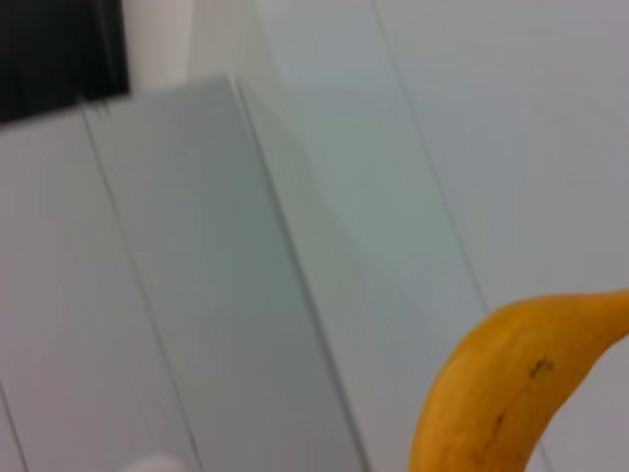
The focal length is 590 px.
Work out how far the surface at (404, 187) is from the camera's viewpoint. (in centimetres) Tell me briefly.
Seen from the camera, the surface at (404, 187) lies at a depth of 76.4 centimetres.
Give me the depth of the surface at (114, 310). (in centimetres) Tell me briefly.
Seen from the camera, the surface at (114, 310) lies at a depth of 146.9 centimetres.
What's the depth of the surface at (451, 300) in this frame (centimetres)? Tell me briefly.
The estimated depth of the surface at (451, 300) from the camera is 74.5 centimetres.
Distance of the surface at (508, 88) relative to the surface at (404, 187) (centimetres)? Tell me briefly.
From the surface at (404, 187) to the surface at (508, 88) it is 24.7 centimetres.
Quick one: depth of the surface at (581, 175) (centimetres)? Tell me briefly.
The range from the camera to the surface at (581, 175) is 48.9 centimetres.
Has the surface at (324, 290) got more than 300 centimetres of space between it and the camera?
no
